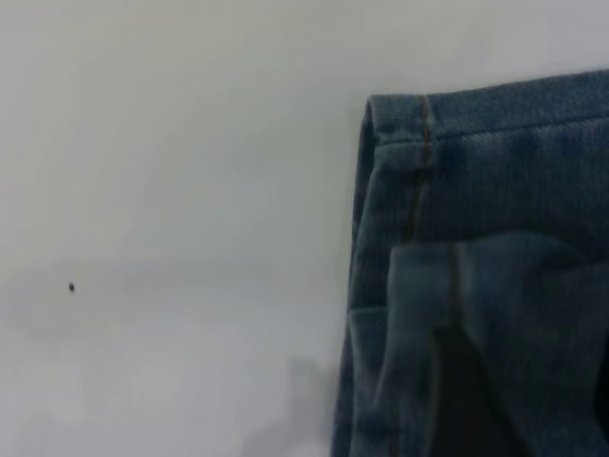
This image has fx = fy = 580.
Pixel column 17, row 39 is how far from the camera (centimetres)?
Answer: 22.8
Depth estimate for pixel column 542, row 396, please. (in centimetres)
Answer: 15.8
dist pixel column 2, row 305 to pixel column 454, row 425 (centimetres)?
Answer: 18.3
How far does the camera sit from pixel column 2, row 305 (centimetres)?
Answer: 21.4
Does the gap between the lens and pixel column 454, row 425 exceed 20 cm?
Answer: no
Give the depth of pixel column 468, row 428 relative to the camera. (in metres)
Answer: 0.087
